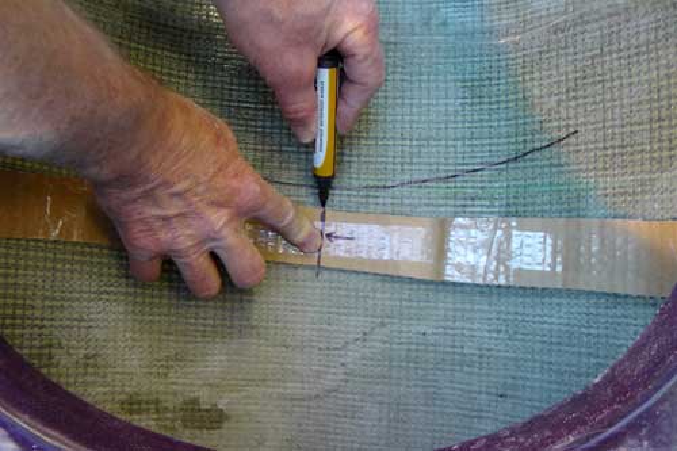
The photo places the yellow marker pen near (326,123) at a depth of 0.779 metres.
The depth at the spot at (84,247) is 0.758 metres.
The depth of the spot at (631,268) is 0.739 metres.
The spot at (611,323) is at a depth of 0.745 metres.
From the look of it, the spot at (438,301) is 0.795 metres from the camera.
